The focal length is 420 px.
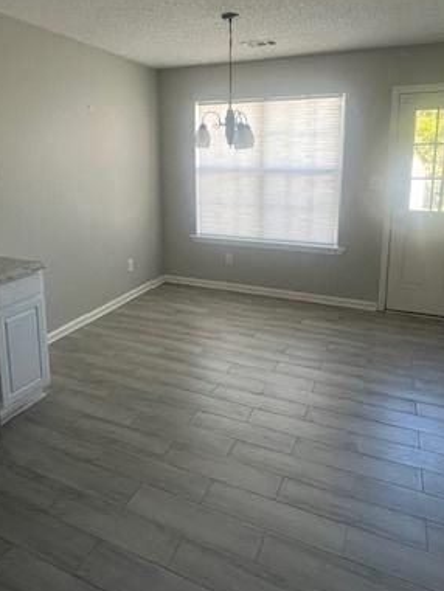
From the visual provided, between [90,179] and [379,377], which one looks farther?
[90,179]

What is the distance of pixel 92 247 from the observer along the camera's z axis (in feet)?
13.1

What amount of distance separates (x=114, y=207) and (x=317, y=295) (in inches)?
93.4

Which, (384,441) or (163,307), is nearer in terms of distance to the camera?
(384,441)

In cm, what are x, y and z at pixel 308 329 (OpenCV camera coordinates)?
(78, 28, 392)

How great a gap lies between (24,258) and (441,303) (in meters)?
3.82

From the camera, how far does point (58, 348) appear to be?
355 cm

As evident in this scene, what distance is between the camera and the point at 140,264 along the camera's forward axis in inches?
190

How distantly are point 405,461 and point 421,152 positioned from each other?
2.79 meters

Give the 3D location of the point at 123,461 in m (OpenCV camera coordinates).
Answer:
(-0.52, 0.84, 2.34)

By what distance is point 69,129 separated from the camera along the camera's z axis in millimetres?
3415

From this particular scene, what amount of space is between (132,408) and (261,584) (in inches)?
50.8

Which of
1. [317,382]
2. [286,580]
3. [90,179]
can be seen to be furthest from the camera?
[90,179]

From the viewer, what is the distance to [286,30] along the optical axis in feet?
10.1

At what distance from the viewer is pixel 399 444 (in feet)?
8.12

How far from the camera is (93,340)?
12.1 ft

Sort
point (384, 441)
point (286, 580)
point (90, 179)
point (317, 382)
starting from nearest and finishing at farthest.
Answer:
point (286, 580) < point (384, 441) < point (317, 382) < point (90, 179)

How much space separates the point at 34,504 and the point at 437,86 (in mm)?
4264

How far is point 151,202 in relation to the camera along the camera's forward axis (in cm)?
481

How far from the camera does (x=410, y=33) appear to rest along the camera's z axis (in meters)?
3.18

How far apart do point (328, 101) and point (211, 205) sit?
1716 millimetres

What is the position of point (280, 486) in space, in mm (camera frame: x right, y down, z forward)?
(277, 894, 2190)
